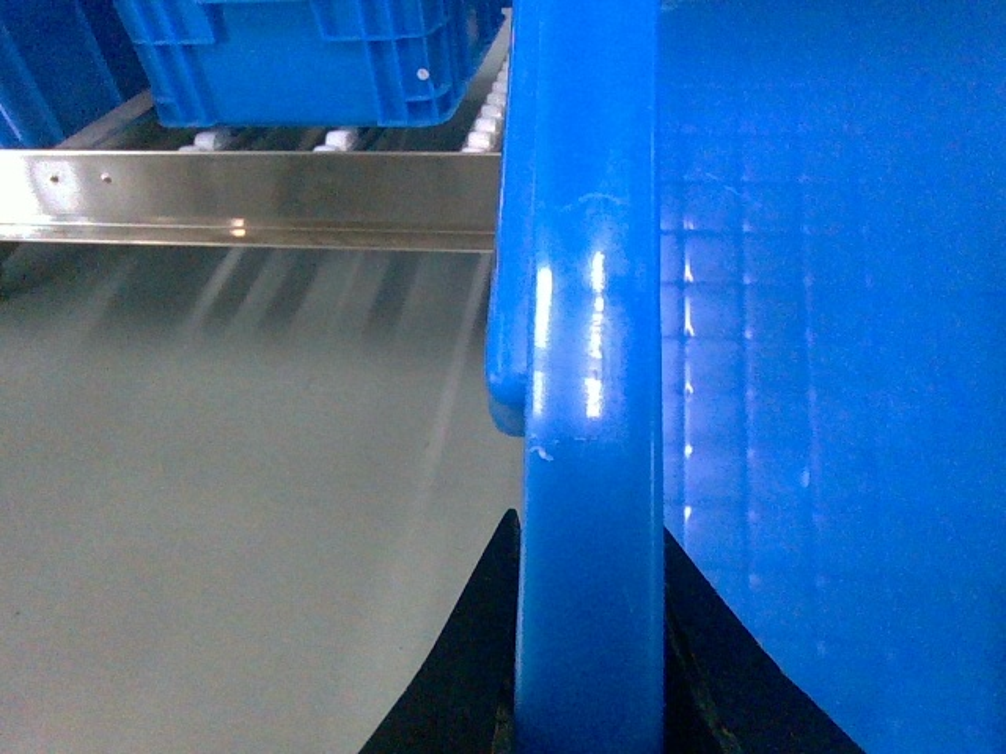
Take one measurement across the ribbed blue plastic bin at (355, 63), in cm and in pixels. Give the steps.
Real span ≈ 34.4 cm
Endpoints: (143, 63), (478, 63)
Span in pixels = 478 − 143 = 335 px
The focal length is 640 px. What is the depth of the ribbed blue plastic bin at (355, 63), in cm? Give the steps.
Distance from the camera = focal length × real span / span in pixels = 640 × 34.4 / 335 = 65.7 cm
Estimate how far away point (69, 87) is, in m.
0.649
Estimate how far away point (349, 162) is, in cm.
60.3
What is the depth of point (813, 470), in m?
0.222
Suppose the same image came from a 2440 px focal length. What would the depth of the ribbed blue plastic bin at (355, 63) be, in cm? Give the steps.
Distance from the camera = focal length × real span / span in pixels = 2440 × 34.4 / 335 = 250.6 cm
